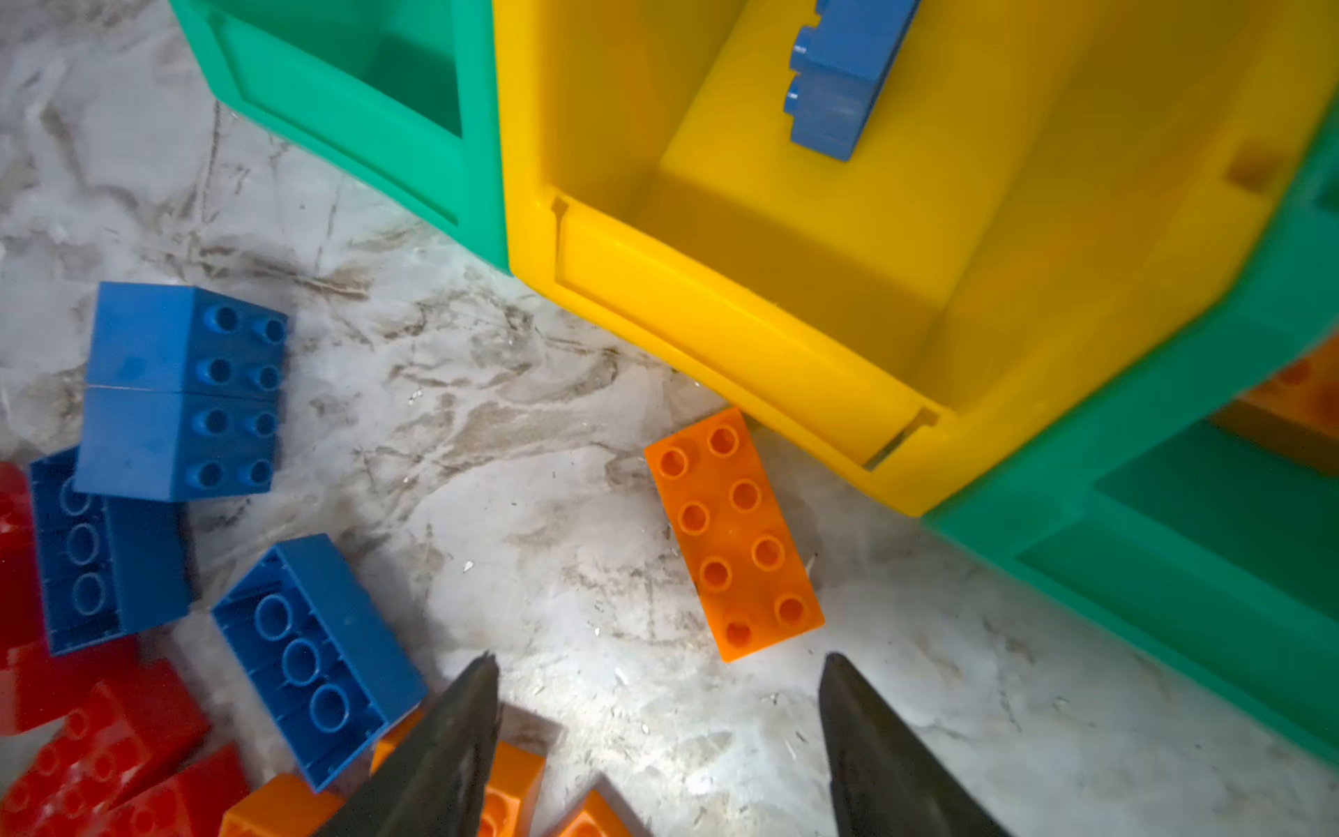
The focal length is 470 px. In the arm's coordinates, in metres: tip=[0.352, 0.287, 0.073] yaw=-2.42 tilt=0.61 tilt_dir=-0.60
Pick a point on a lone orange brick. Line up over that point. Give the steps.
Lone orange brick: at (733, 533)
Where the gripper would land: (690, 609)
Gap right in the picture ≈ 0.014 m
Gap up in the picture ≈ 0.024 m
Picture right, in the arm's axes = (cos(yaw), sin(yaw)) = (cos(-2.42), sin(-2.42)) = (-0.751, -0.661)
Picture up, in the arm's axes = (-sin(yaw), cos(yaw)) = (0.661, -0.751)
Move = gap right × picture right + gap up × picture up = 0.014 × (-0.751, -0.661) + 0.024 × (0.661, -0.751) = (0.005, -0.027) m
Goal = tip + move = (0.352, 0.287) + (0.005, -0.027) = (0.357, 0.260) m
Length of the move = √(0.005² + (-0.027)²) = 0.027 m
Lined up before moving (within 0.02 m)? 0.027 ≥ 0.02, so no
